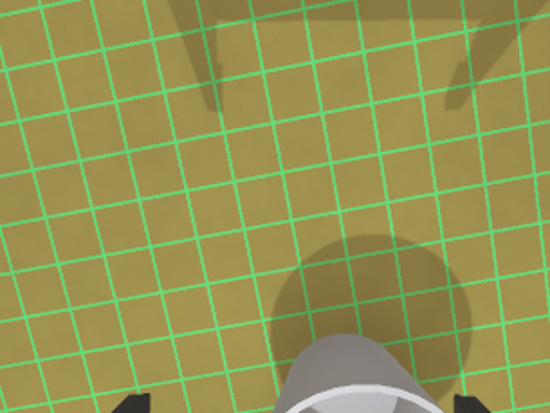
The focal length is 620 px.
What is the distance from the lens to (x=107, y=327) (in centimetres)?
33.3

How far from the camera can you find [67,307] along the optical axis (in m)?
0.33

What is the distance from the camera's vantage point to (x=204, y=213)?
0.32 meters

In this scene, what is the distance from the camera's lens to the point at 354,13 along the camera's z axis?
0.31 m

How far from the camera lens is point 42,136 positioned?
32.2 cm

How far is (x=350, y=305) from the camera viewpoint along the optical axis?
0.33 metres

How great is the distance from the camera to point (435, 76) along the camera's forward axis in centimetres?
31.1

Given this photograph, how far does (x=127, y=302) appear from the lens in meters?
0.33
